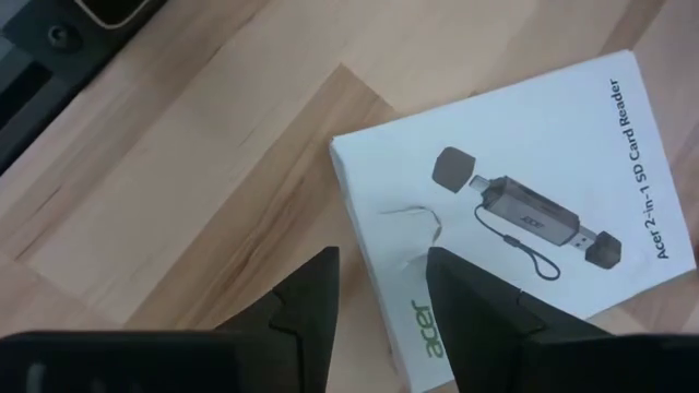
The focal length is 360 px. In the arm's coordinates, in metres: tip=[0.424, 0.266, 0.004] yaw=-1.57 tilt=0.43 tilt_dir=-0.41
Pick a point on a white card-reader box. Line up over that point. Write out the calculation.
White card-reader box: pixel (513, 219)
Going straight down, the gripper lands at: (381, 256)
Error right in the image ≈ 0.045 m
Error up in the image ≈ 0.012 m
Image right, in the arm's axes = (cos(yaw), sin(yaw)) = (cos(-1.57), sin(-1.57)) = (0.001, -1.000)
Image up, in the arm's axes = (-sin(yaw), cos(yaw)) = (1.000, 0.001)
Move = error right × image right + error up × image up = 0.045 × (0.001, -1.000) + 0.012 × (1.000, 0.001) = (0.012, -0.045) m
New position = tip + move = (0.424, 0.266) + (0.012, -0.045) = (0.436, 0.221) m
Distance to move = √(0.012² + (-0.045)²) = 0.047 m
Lined up before the move (within 0.02 m)? 0.047 ≥ 0.02, so no
